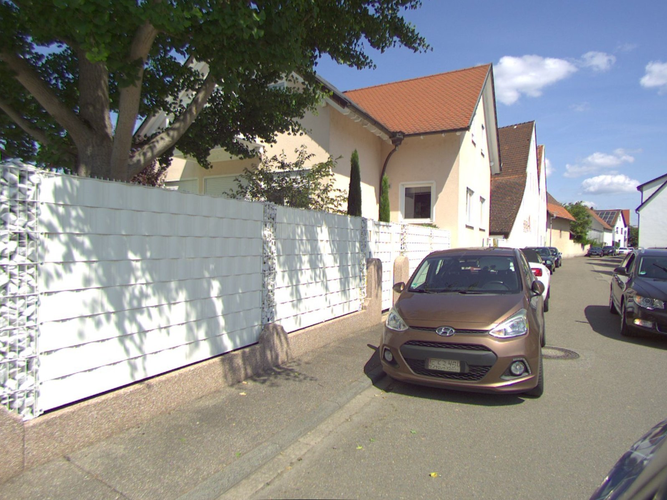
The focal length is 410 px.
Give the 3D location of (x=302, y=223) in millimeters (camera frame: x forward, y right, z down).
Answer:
(5694, -441, -358)

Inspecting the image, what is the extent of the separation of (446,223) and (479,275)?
7562mm

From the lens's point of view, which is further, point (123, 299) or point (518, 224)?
point (518, 224)

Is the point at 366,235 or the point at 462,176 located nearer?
the point at 366,235

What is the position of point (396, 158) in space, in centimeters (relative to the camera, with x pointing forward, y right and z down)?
(1503, 225, -317)

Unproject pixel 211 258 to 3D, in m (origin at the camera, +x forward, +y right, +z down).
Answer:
(4.20, -1.26, 0.09)

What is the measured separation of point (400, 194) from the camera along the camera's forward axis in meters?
15.0

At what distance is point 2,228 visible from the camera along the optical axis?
2505 millimetres

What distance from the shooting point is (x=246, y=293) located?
15.5 ft

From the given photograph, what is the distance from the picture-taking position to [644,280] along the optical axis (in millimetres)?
7209

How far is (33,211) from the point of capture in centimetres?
264

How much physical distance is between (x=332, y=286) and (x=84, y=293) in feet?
13.1

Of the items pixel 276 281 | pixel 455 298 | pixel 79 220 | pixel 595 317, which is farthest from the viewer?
pixel 595 317

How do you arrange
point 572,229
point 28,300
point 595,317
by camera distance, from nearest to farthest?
point 28,300 → point 595,317 → point 572,229

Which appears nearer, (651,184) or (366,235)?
(366,235)

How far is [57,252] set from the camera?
285 cm

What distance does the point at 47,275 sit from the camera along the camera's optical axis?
2.79m

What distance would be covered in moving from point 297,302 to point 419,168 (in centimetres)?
1026

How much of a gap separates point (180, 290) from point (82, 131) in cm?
215

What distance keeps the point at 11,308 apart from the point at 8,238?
433 mm

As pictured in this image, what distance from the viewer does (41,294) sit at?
2.73 meters

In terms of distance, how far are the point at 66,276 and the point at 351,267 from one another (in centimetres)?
481

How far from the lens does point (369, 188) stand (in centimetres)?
1432
